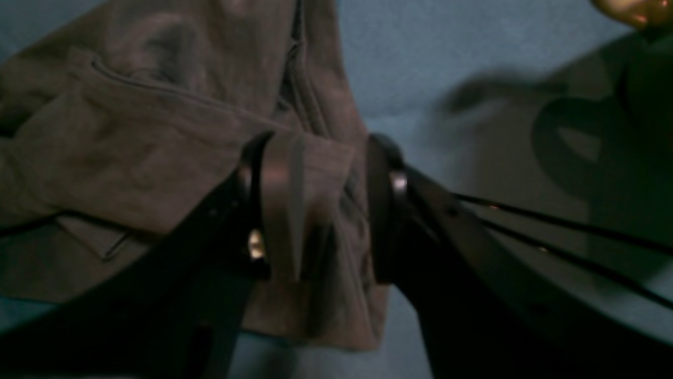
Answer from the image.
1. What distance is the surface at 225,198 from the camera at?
Close to 8.5 centimeters.
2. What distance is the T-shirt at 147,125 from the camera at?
Close to 15.3 centimeters.
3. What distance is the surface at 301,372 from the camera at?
Close to 20.2 centimeters.
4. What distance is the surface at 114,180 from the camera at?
Close to 16.5 centimeters.
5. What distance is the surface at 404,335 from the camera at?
Close to 18.9 centimeters.
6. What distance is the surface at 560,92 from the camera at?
Close to 16.8 centimeters.
